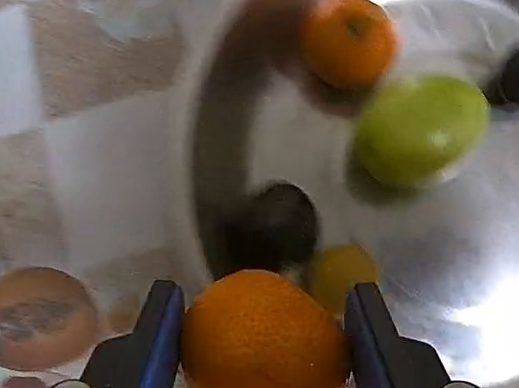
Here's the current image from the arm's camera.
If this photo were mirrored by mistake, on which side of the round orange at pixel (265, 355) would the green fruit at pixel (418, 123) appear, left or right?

Left.

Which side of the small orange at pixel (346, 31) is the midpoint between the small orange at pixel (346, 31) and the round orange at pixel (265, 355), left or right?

Left.

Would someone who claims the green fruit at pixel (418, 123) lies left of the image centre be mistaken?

Yes.

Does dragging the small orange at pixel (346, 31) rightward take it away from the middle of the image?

Yes.

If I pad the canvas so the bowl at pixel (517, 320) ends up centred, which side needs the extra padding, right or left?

Right.

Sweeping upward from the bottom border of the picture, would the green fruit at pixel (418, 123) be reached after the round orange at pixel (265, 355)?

Yes.

